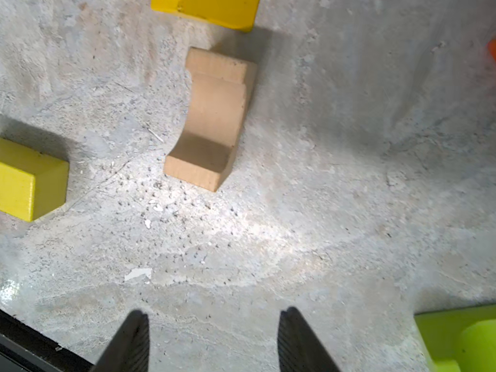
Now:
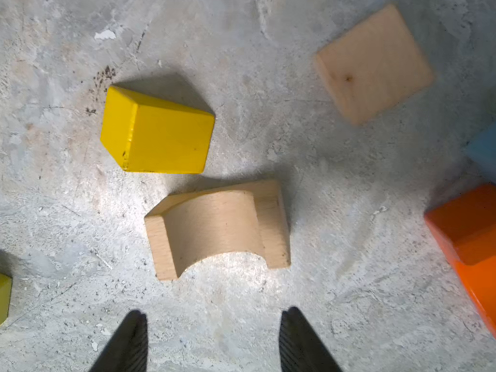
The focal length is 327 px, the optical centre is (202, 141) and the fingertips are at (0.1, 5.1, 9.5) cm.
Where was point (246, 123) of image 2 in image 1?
out of view
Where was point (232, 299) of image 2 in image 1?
[283, 160]
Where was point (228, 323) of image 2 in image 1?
[280, 186]
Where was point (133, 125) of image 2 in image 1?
out of view
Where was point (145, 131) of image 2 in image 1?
out of view
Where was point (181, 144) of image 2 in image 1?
out of view
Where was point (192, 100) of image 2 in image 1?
out of view
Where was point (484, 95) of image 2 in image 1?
out of view
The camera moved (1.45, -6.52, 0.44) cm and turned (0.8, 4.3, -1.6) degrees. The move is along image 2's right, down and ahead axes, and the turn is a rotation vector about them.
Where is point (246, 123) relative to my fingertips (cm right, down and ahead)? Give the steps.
In image 1: out of view, so can't triangulate
Depth ≈ 15.7 cm
Right of the camera = (x − centre x) × depth ÷ focal length = (246 − 202) × 15.7 ÷ 327 = 2.1 cm
Down from the camera = (y − centre y) × depth ÷ focal length = (123 − 141) × 15.7 ÷ 327 = -0.9 cm
Offset = (right, down, depth) − fingertips = (2.1, -0.9, 15.7) − (0.1, 5.1, 9.5) = (2.0, -6.0, 6.2) cm
If I closed now, would that point be between the fingertips? no
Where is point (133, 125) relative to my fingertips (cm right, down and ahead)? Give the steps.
In image 1: out of view, so can't triangulate
Depth ≈ 13.7 cm
Right of the camera = (x − centre x) × depth ÷ focal length = (133 − 202) × 13.7 ÷ 327 = -2.9 cm
Down from the camera = (y − centre y) × depth ÷ focal length = (125 − 141) × 13.7 ÷ 327 = -0.7 cm
Offset = (right, down, depth) − fingertips = (-2.9, -0.7, 13.7) − (0.1, 5.1, 9.5) = (-3.0, -5.8, 4.2) cm
If I closed now, would that point be between the fingertips? no
